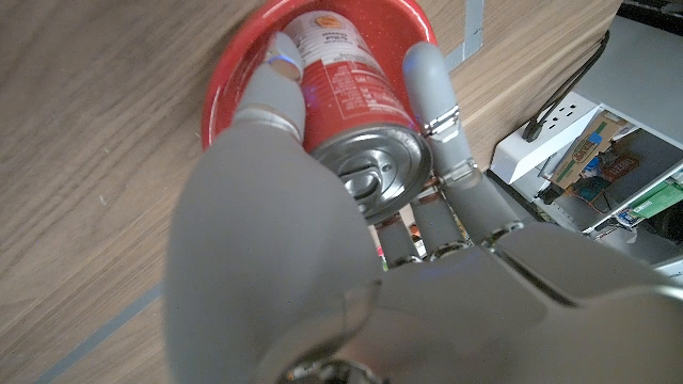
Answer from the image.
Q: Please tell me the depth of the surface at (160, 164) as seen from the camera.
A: 17.4 cm
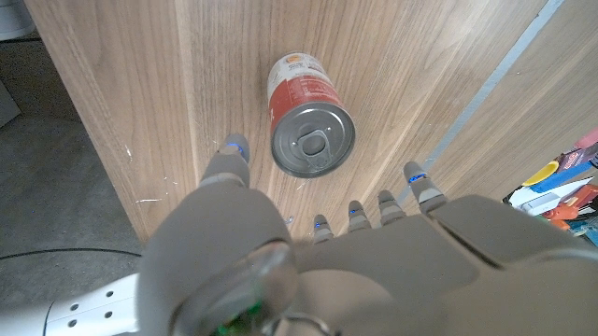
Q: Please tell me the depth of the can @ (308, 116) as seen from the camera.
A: 14.8 cm
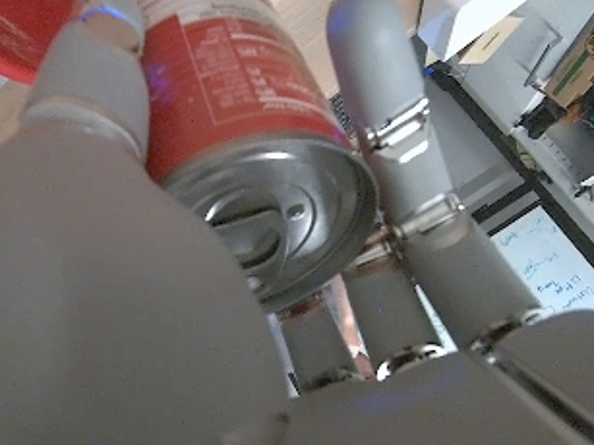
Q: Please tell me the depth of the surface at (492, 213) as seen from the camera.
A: 197.9 cm
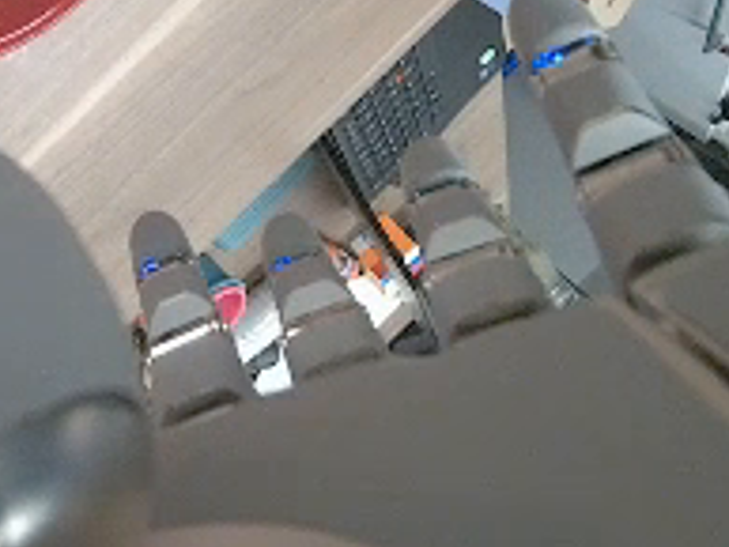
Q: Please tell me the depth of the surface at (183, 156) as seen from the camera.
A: 45.6 cm
